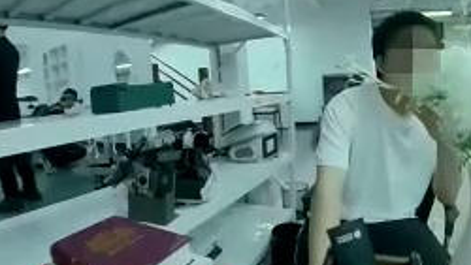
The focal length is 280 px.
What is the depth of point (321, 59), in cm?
525.9
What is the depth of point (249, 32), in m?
1.751
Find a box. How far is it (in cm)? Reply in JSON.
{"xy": [117, 98], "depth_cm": 76.6}
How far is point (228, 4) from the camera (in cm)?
118.5
